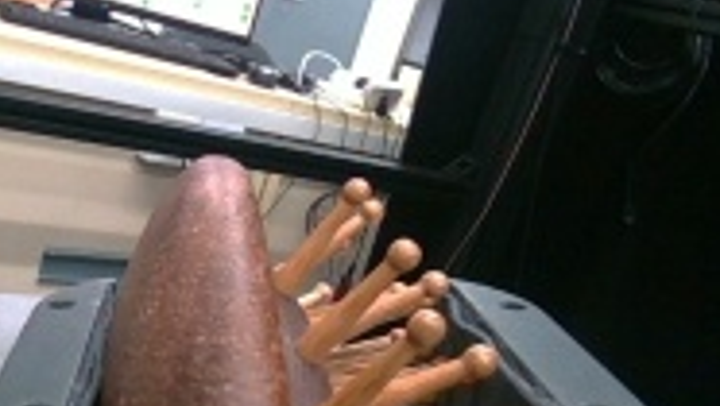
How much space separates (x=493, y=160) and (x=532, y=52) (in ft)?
0.54

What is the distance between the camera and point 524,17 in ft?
4.40

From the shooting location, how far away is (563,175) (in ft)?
4.60

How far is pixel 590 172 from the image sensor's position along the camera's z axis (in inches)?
56.17

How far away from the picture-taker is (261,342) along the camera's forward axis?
3.09 inches

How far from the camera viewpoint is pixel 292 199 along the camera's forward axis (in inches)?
62.09

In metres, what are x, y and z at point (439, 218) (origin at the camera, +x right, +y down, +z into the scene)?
(0.120, 0.028, 1.392)

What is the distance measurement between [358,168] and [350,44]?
168.26 inches

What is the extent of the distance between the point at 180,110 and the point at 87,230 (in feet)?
0.82

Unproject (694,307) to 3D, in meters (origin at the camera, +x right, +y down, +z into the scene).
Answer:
(0.488, 0.161, 1.357)

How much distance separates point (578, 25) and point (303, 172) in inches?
18.30

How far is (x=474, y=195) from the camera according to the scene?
136.1cm

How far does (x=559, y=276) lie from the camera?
146.1 centimetres

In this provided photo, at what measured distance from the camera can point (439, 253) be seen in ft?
4.51

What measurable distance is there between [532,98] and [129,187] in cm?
63.6

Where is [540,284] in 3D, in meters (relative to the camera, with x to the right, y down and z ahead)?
(0.286, 0.137, 1.450)

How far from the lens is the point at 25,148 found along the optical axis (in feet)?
4.04
